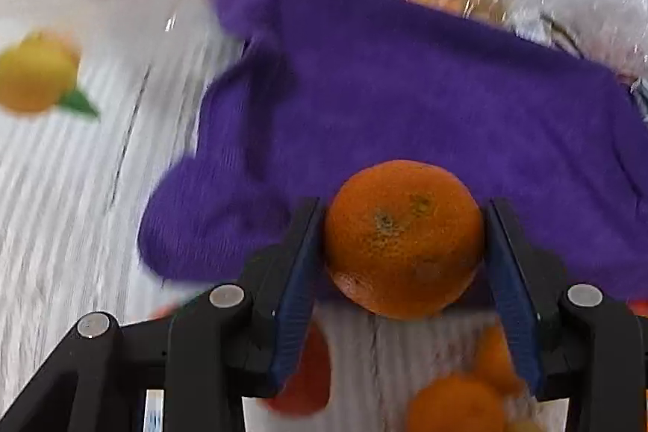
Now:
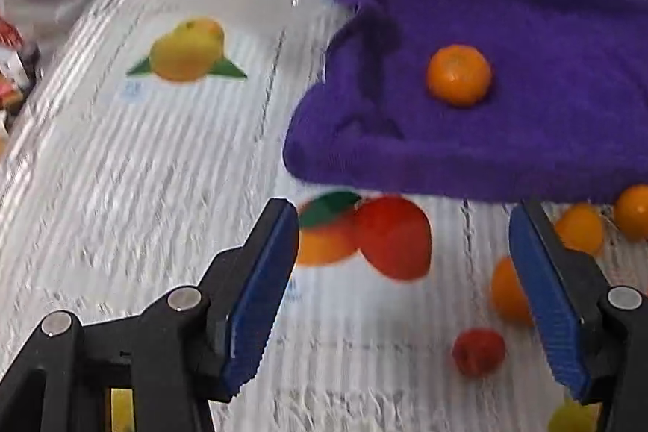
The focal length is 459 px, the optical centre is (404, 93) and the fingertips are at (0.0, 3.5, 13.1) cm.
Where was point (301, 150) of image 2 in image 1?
[161, 240]
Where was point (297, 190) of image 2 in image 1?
[156, 290]
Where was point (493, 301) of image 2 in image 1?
out of view
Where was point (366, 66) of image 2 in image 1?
[251, 121]
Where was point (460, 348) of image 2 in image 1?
out of view
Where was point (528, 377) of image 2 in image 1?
out of view
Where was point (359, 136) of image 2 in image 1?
[241, 232]
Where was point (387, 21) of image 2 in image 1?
[281, 59]
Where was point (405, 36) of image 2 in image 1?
[302, 81]
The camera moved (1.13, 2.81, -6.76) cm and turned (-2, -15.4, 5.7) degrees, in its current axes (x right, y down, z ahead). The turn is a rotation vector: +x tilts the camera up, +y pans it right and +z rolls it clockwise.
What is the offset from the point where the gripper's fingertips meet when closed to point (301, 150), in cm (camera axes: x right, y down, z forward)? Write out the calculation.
Match in image 1: (161, 240)
Lens distortion: too large to triangulate
Depth ≈ 23.4 cm
Right of the camera ≈ -5.4 cm
Down from the camera ≈ 3.0 cm
From the fingertips = (right, down, depth) - fingertips = (-5.4, 3.0, 23.4) - (0.0, 3.5, 13.1) = (-5.4, -0.5, 10.3) cm
Between the fingers? no
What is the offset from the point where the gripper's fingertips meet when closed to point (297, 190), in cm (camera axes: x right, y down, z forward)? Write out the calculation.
Match in image 1: (156, 290)
Lens distortion: too large to triangulate
Depth ≈ 24.7 cm
Right of the camera ≈ -5.9 cm
Down from the camera ≈ 5.4 cm
From the fingertips = (right, down, depth) - fingertips = (-5.9, 5.4, 24.7) - (0.0, 3.5, 13.1) = (-5.9, 1.9, 11.6) cm
Between the fingers? no
